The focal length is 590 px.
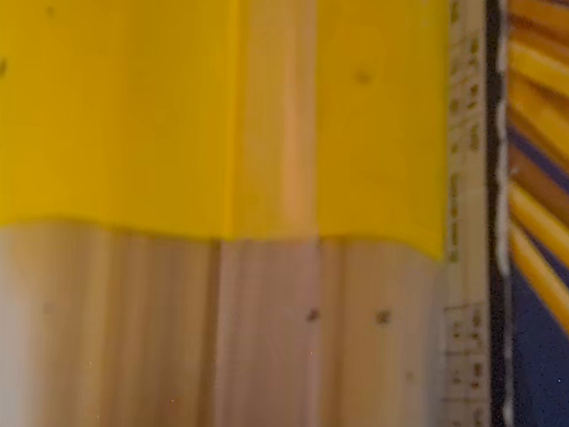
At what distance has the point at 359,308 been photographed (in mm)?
79

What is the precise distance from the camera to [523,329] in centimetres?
8.6

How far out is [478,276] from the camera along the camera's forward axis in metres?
0.089

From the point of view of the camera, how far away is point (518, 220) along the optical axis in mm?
90

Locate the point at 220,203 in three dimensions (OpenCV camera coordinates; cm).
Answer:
(-0.9, -0.1, 7.9)

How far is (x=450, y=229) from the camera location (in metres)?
0.093

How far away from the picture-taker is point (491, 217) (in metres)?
0.091

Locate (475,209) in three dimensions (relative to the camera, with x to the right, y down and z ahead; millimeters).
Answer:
(27, 0, 92)

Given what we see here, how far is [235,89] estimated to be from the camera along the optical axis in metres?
0.085

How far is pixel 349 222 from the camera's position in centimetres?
8.2

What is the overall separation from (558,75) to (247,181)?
49mm

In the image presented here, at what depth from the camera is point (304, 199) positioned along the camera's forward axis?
8.2 centimetres

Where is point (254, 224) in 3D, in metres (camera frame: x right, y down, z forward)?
(-0.004, 0.002, 0.079)

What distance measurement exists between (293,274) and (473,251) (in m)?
0.029

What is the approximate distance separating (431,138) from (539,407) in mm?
39
